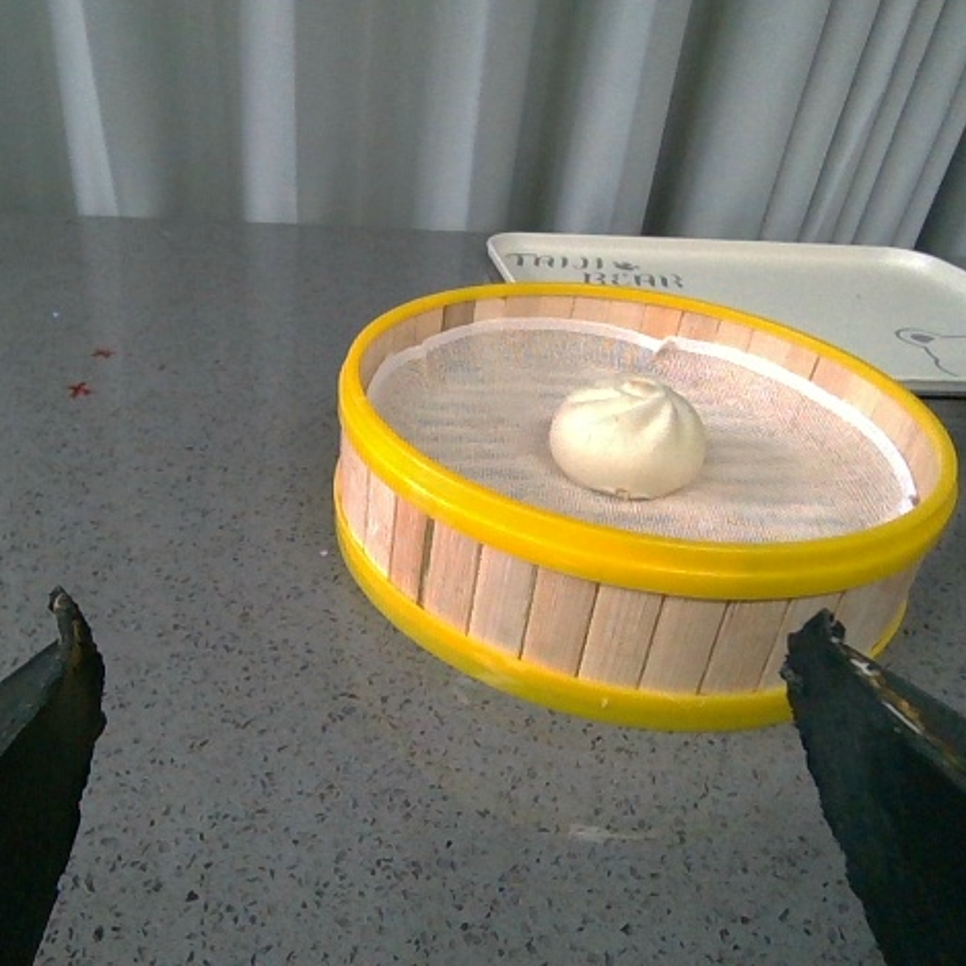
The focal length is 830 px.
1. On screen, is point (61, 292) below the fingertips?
No.
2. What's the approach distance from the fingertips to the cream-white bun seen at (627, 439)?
0.192 metres forward.
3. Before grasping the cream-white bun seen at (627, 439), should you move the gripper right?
Yes.
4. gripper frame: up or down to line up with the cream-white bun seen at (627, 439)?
Down.
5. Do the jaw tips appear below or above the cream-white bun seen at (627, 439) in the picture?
Below.
